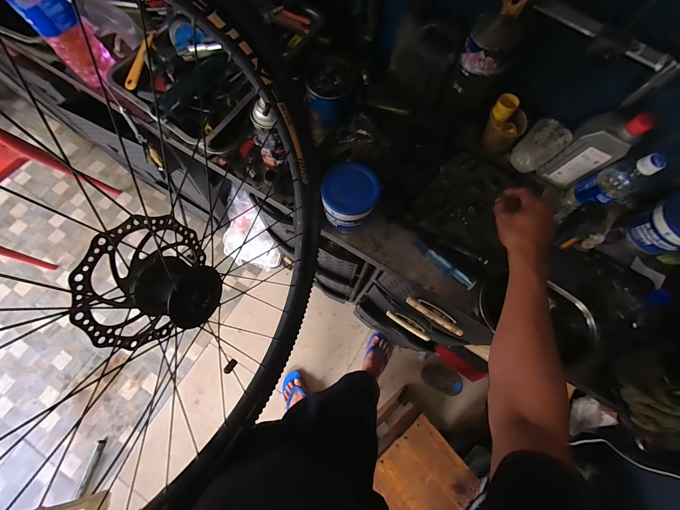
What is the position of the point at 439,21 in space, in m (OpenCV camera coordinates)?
(0.172, -0.404, 0.498)

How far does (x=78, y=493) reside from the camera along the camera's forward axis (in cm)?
114.0

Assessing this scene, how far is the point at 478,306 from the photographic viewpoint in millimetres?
539

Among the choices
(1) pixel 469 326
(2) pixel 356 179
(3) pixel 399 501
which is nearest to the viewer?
(2) pixel 356 179

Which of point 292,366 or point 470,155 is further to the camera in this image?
point 292,366

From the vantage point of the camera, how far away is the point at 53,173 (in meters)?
1.57

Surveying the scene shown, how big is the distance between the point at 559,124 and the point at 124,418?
1.79 m

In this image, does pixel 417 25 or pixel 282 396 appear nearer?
pixel 417 25

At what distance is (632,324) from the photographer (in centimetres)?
54.1

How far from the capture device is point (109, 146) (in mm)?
879

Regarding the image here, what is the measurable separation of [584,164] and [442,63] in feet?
1.10

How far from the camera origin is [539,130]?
1.927ft

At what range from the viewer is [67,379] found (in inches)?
48.66

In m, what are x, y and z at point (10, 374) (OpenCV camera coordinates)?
(-1.452, 0.525, 1.274)

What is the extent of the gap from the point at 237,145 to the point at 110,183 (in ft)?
4.57

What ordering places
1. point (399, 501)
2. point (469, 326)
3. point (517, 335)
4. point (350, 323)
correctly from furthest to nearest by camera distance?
point (350, 323) > point (399, 501) > point (469, 326) > point (517, 335)

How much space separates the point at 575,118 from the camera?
0.54m

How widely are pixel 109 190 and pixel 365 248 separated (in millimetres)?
1713

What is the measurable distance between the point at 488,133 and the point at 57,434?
6.278 feet

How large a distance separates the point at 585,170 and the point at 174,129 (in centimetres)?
79.7

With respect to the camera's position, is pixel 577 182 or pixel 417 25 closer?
pixel 417 25

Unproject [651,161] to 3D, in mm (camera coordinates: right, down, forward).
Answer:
(511, -153, 473)

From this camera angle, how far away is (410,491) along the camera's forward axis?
0.85 m
